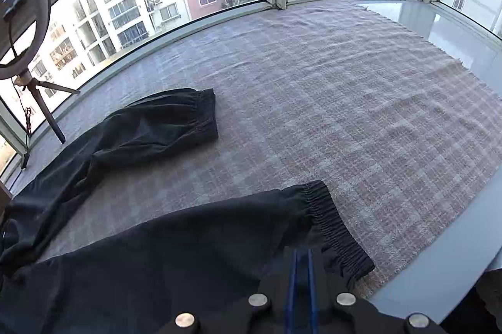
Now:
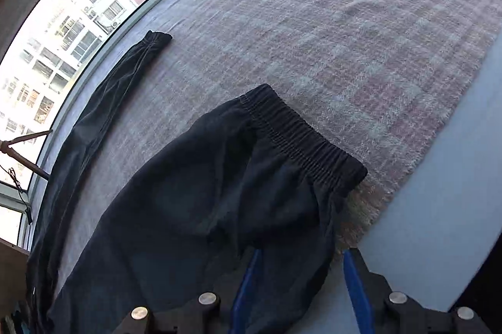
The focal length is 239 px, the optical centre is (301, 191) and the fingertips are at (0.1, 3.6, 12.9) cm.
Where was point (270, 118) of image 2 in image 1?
[323, 212]
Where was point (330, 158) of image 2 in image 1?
[357, 255]
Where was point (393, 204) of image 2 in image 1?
[382, 290]
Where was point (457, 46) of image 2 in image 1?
[457, 186]
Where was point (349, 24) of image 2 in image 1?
[388, 146]
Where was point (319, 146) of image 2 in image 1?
[352, 244]
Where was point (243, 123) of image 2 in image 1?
[305, 210]
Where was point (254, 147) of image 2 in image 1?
[309, 231]
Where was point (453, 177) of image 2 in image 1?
[422, 281]
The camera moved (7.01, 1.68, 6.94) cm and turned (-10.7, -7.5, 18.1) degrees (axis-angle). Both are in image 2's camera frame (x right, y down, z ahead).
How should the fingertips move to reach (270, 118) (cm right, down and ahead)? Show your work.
In image 1: (323, 212)
Lens distortion: small
Corrected for the turn = (323, 212) rotated by (10.7, 7.5, -18.1) degrees = (353, 155)
Disparity in x = 353 − 270 = 83 px
Pixels from centre = 353 − 301 = 52 px
Depth = (focal length × move right − pixels from centre × move ahead) ÷ disparity = (239 × 7.01 − 52 × 6.94) ÷ 83 = (1675.39 − 360.88) ÷ 83 = 1314.51 ÷ 83 = 15.8 cm
Right of the camera ≈ -2.2 cm
Down from the camera ≈ -5.1 cm
From the fingertips = (right, down, depth) − fingertips = (-2.2, -5.1, 15.8) − (0.1, 3.6, 12.9) = (-2.3, -8.7, 2.9) cm
Would closing now pinch that exact spot? no
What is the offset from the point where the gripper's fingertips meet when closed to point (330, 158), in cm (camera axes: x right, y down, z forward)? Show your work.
In image 1: (357, 255)
Lens distortion: small
Corrected for the turn = (357, 255) rotated by (10.7, 7.5, -18.1) degrees = (400, 186)
Disparity in x = 400 − 330 = 70 px
Pixels from centre = 400 − 301 = 99 px
Depth = (focal length × move right − pixels from centre × move ahead) ÷ disparity = (239 × 7.01 − 99 × 6.94) ÷ 70 = (1675.39 − 687.06) ÷ 70 = 988.33 ÷ 70 = 14.1 cm
Right of the camera = (x − centre x) × depth ÷ focal length = (330 − 301) × 14.1 ÷ 239 = 1.7 cm
Down from the camera = (y − centre y) × depth ÷ focal length = (158 − 191) × 14.1 ÷ 239 = -1.9 cm
From the fingertips = (right, down, depth) − fingertips = (1.7, -1.9, 14.1) − (0.1, 3.6, 12.9) = (1.6, -5.5, 1.2) cm
Would closing now pinch that exact spot? no
